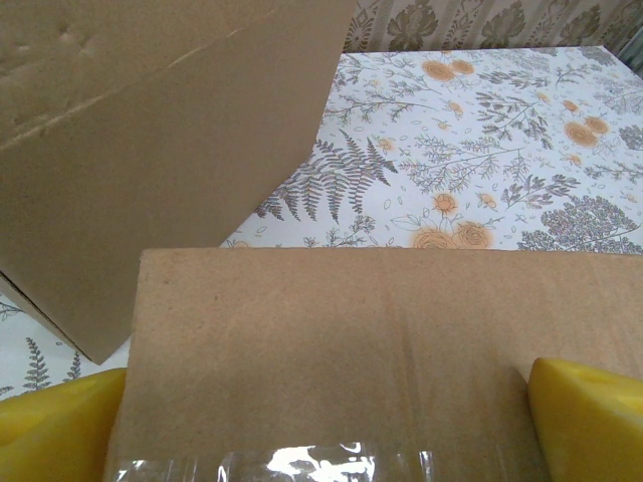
Where along the depth axis is the point at <590, 79>, counting from the camera?
[A] 53.5cm [B] 35.0cm
[A]

is the point at <25, 423> nearer to camera compared to the point at <100, 177>
[A] Yes [B] No
[A]

Is the point at <334, 270> less than 4.2cm out from the lens?
[A] No [B] Yes
[A]

